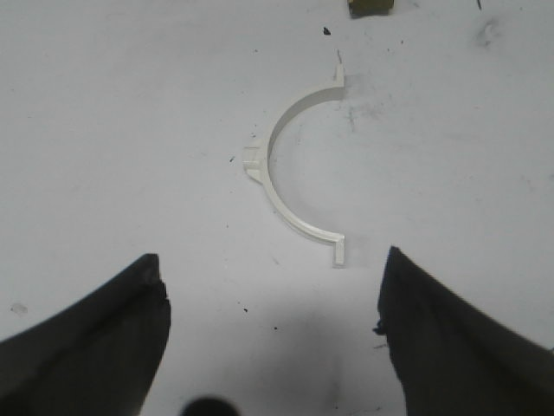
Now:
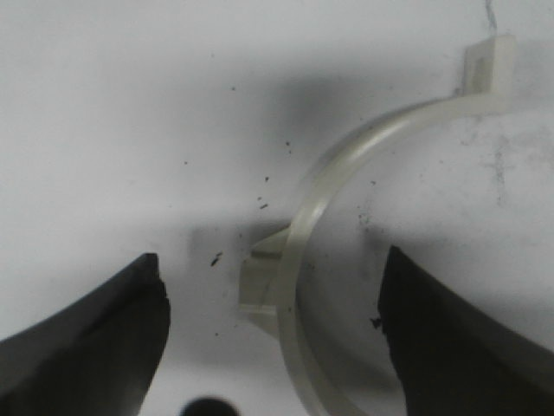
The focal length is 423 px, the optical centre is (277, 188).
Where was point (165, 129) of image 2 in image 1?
[211, 108]
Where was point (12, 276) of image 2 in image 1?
[135, 173]
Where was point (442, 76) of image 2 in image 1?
[325, 86]
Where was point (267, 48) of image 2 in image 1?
[255, 78]
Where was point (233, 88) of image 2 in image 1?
[240, 92]
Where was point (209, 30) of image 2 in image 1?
[231, 72]
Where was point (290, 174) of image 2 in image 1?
[265, 124]
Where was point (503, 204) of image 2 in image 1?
[354, 132]
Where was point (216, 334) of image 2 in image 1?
[231, 195]
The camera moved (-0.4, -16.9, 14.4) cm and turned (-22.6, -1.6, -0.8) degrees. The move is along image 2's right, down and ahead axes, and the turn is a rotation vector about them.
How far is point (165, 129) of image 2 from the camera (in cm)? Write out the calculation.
In image 1: (211, 108)
Lens distortion: small
Without the rotation = (211, 108) rotated by (22.6, 1.6, 0.8) degrees = (215, -90)
Shift in y = -90 − 129 = -219 px
Pixels from centre = -90 − 188 = -278 px
Depth = (focal length × move down − pixels from centre × move ahead) ÷ shift = (423 × (-16.9) − (-278) × 14.4) ÷ (-219) = (-7148.7 − (-4003.2)) ÷ (-219) = -3145.5 ÷ (-219) = 14.4 cm
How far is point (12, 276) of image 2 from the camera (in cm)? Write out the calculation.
In image 1: (135, 173)
Lens distortion: small
Without the rotation = (135, 173) rotated by (22.6, 1.6, 0.8) degrees = (136, -7)
Shift in y = -7 − 276 = -283 px
Pixels from centre = -7 − 188 = -195 px
Depth = (focal length × move down − pixels from centre × move ahead) ÷ shift = (423 × (-16.9) − (-195) × 14.4) ÷ (-283) = (-7148.7 − (-2808)) ÷ (-283) = -4340.7 ÷ (-283) = 15.3 cm
